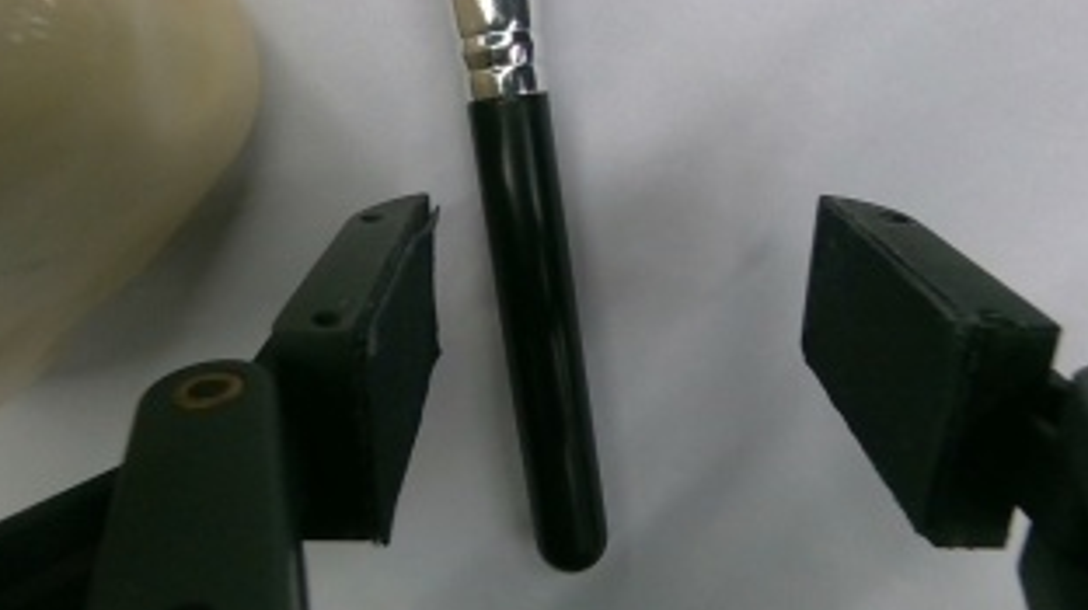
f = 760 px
**How far does the black handle @ [514, 155] lie from the point of view of this shot (inches)?**
The range from the camera to the black handle @ [514, 155] is 4.3 inches.

**How much is the width of the black handle @ [514, 155] (inches)?**
In reality, the black handle @ [514, 155] is 0.4 inches wide.

**Compute the real length of the black handle @ [514, 155]. I need it in inches.**
A ruler laid along the black handle @ [514, 155] would read about 2.9 inches.

